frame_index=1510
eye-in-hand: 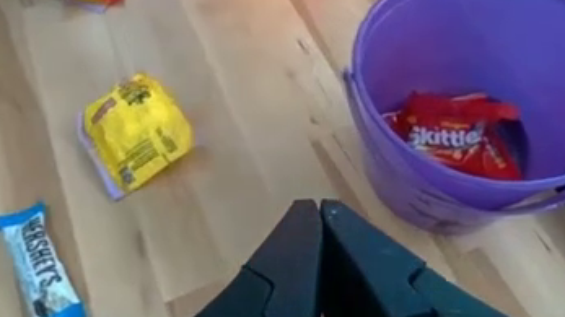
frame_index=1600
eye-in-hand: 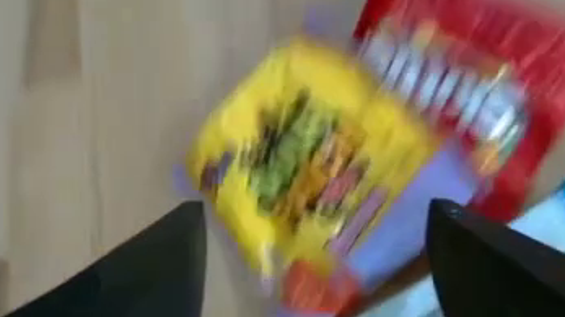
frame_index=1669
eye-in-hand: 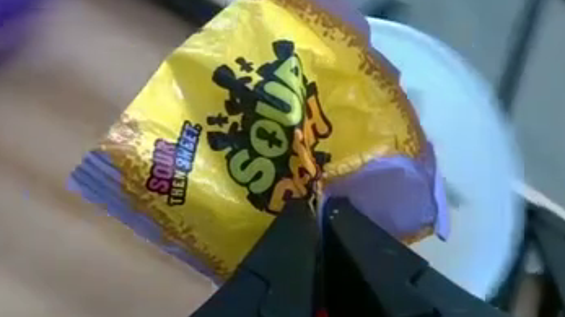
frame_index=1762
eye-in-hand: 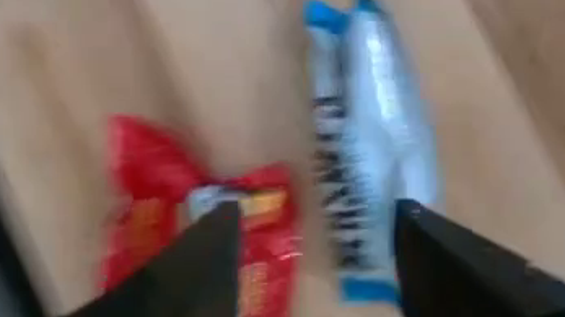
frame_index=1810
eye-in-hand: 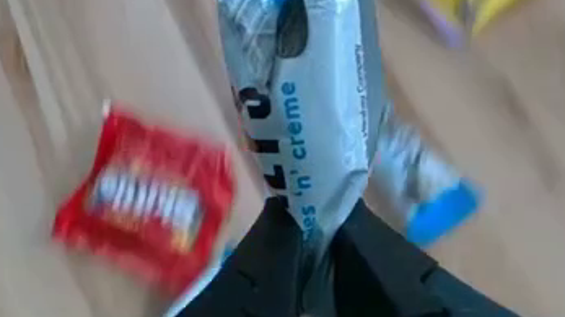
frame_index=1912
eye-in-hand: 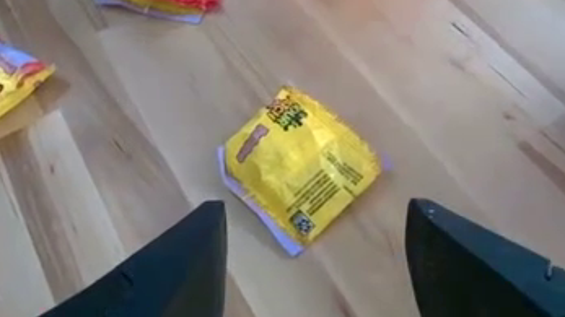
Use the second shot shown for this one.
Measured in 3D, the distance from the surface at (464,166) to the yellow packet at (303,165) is 5 centimetres.
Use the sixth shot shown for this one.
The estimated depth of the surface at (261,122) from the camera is 30 centimetres.
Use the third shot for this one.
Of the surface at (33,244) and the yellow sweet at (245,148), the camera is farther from the surface at (33,244).
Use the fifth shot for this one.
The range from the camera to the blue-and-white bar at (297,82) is 8 centimetres.
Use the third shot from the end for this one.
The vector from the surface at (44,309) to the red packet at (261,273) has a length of 10 centimetres.
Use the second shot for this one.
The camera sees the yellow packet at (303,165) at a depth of 17 centimetres.
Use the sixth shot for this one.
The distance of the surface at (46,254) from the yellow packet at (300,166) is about 15 centimetres.
